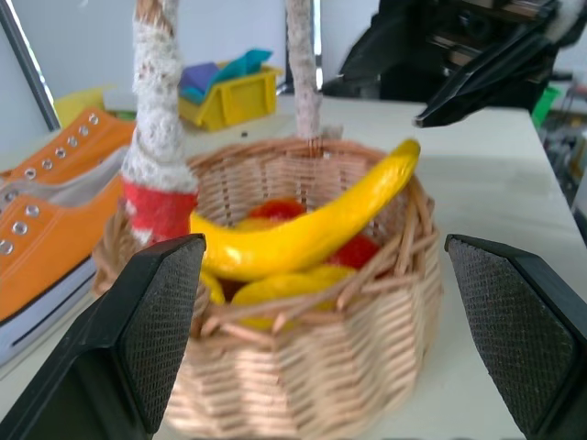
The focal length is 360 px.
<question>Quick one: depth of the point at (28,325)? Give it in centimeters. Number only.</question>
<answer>26.5</answer>
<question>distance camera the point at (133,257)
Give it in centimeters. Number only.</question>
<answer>7.8</answer>
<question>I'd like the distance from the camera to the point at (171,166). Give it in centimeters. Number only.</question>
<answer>11.5</answer>
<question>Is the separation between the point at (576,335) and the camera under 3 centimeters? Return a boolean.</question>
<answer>false</answer>
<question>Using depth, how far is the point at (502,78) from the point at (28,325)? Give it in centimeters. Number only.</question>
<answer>33.5</answer>
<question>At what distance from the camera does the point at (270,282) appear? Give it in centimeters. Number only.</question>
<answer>20.4</answer>
